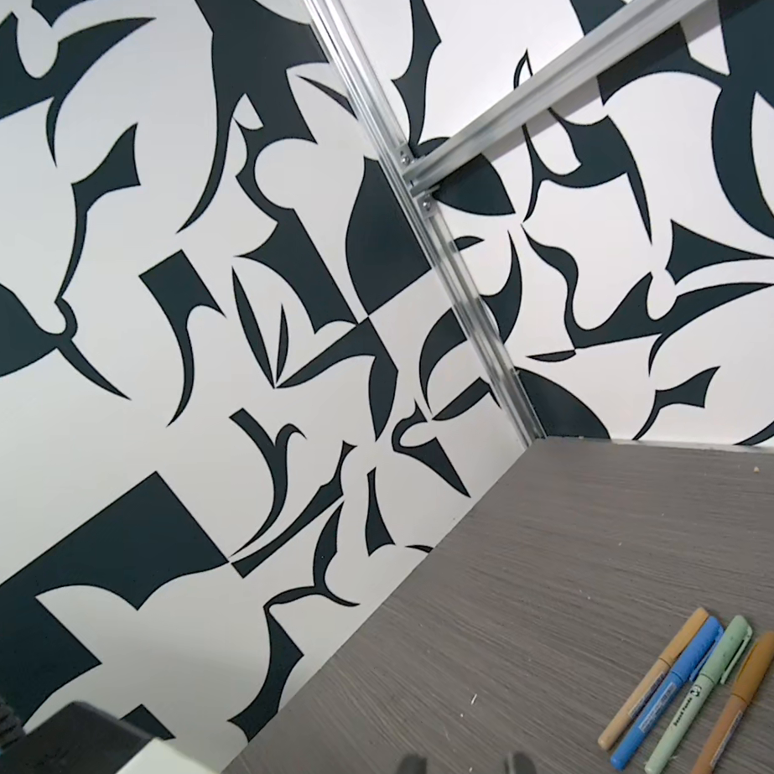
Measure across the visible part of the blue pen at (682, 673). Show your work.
Real span: about 13.5 cm
Opposite edges: (616, 767), (719, 622)
Span in pixels = sqrt((719 - 616)^2 + (767 - 622)^2) = 178 px
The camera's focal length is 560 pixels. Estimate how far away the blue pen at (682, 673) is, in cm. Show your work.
Depth = focal length * real span / span in pixels = 560 * 13.5 / 178 = 42.5 cm
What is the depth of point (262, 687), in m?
0.738
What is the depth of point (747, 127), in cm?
47.5
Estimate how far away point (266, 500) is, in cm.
72.5
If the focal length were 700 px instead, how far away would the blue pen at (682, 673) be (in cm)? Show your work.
Depth = focal length * real span / span in pixels = 700 * 13.5 / 178 = 53.1 cm
